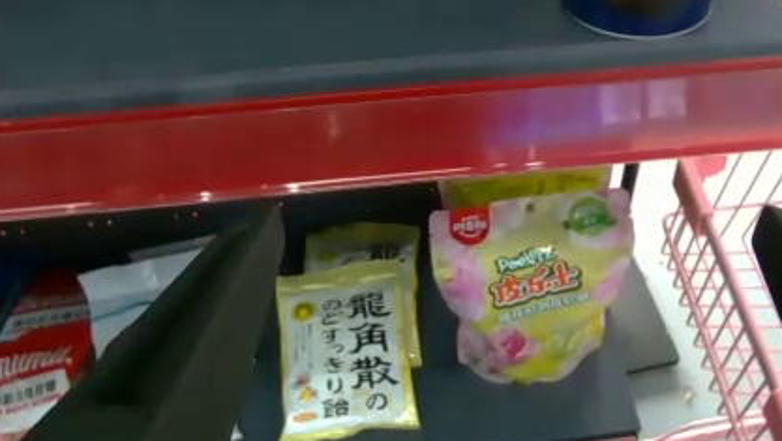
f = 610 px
The length of the yellow packet is about 0.172 meters.
The breadth of the yellow packet is about 0.121 meters.
The distance from the camera to the yellow packet is 0.611 meters.
The direct distance between the yellow packet and the pink-green pouch works out to 0.207 meters.
The depth of the pink-green pouch is 0.536 meters.
